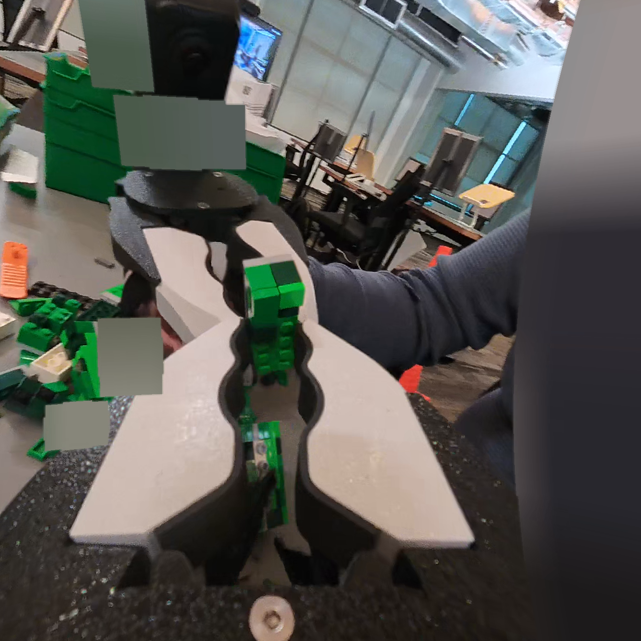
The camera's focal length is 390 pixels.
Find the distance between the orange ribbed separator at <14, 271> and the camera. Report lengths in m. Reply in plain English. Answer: Roughly 0.253 m.
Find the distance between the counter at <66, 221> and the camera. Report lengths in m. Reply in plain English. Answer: Roughly 0.374 m.
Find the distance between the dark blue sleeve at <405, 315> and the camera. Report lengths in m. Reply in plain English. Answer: Roughly 0.395 m.
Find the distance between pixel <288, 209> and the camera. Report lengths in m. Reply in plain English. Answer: Roughly 3.220 m.
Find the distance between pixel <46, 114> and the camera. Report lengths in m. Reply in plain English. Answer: Roughly 0.391 m.
